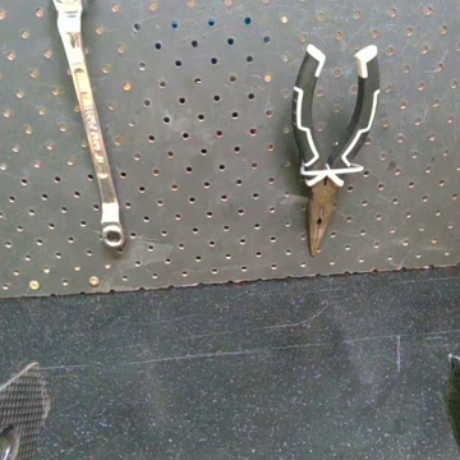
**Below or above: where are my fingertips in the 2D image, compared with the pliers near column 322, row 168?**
The fingertips appear below the pliers near column 322, row 168 in the 2D image.

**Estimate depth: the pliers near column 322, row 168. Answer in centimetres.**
Looks like 33.1 cm.

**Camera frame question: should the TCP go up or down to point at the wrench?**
The answer is up.

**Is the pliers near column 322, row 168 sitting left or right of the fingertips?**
Right.

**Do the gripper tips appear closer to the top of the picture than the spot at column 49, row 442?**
Yes.

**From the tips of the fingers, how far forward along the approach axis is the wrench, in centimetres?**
Roughly 22.4 cm.

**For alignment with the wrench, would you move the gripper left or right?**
Left, I think.

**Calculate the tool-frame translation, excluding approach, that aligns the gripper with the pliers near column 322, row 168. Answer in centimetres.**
It's 5.3 cm right and 2.9 cm down in the gripper's frame.

